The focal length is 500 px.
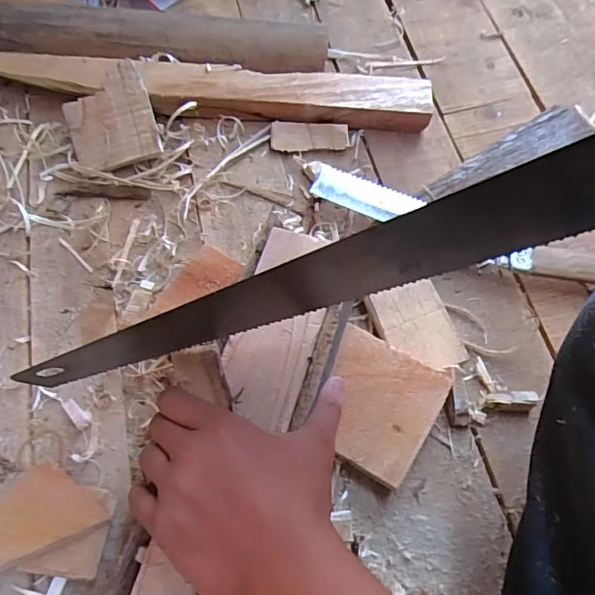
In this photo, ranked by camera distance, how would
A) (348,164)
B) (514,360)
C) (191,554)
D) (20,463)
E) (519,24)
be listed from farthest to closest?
(519,24), (348,164), (514,360), (20,463), (191,554)

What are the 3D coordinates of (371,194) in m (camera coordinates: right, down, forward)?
(0.068, -0.095, 0.466)

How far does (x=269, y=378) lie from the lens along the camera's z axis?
337mm

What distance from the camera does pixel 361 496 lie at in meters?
0.376

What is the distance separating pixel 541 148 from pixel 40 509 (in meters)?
0.537

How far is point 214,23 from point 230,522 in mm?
511

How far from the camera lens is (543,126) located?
0.514 meters

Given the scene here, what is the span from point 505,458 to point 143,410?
0.942 feet

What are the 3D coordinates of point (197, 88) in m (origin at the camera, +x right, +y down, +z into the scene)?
(-0.101, -0.212, 0.511)

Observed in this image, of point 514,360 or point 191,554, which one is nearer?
point 191,554

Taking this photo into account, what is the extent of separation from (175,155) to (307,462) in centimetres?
34.6

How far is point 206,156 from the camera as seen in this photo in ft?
1.682

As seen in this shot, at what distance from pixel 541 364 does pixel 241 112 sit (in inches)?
14.75

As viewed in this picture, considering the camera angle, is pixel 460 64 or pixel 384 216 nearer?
pixel 384 216

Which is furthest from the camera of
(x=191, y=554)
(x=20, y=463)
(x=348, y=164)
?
(x=348, y=164)

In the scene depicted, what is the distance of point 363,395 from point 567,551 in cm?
16.2

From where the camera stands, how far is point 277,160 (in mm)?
511

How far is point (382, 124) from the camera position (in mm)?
521

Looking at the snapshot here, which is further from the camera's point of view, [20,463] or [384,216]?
[384,216]

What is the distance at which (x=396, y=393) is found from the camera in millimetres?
387

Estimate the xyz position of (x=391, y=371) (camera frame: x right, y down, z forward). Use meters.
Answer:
(0.073, 0.057, 0.394)

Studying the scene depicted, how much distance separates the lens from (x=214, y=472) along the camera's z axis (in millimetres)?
271

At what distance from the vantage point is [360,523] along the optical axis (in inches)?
14.44
